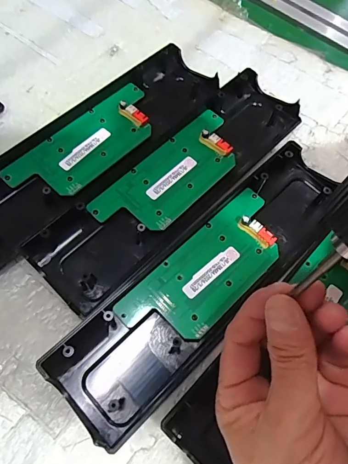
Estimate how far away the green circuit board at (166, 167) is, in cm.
28.3
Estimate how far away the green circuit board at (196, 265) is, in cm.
25.3
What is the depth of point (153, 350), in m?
0.241
